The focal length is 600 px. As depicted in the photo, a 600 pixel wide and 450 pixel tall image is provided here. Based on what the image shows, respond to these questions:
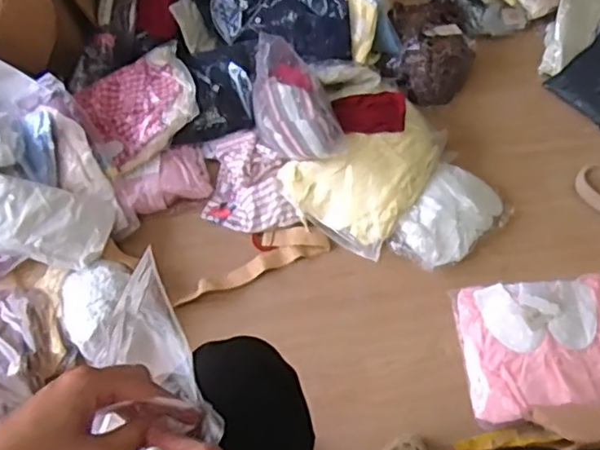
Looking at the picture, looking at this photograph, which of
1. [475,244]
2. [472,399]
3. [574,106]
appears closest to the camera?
[472,399]

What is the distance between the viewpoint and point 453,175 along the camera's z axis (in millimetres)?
1171

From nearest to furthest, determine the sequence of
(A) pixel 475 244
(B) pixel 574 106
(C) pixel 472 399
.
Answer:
(C) pixel 472 399 < (A) pixel 475 244 < (B) pixel 574 106

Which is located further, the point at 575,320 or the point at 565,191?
the point at 565,191

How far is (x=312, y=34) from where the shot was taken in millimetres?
1260

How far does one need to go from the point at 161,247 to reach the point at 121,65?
40.1cm

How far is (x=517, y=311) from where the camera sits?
1.050 metres

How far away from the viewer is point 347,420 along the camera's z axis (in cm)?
103.9

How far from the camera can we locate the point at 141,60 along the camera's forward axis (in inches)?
49.41

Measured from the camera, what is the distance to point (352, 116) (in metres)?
1.126

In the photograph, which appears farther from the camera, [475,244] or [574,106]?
[574,106]

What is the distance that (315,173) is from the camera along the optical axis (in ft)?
3.792

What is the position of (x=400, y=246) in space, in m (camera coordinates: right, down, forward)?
(0.192, 0.041, 1.124)

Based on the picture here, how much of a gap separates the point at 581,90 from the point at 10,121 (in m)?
1.169

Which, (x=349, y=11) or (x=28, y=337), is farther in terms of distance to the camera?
(x=349, y=11)

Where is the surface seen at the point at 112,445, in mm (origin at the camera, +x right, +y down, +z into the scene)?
(-119, 141, 413)

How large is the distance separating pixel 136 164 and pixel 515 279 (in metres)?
0.767

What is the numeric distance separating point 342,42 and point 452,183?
0.391 metres

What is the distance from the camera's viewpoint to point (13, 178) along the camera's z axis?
111.2 cm

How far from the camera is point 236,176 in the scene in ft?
3.966

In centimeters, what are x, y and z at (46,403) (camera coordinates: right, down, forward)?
(-15.3, 10.8, 39.6)

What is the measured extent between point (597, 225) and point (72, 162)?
1021 mm

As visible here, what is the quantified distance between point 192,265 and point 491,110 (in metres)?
0.719
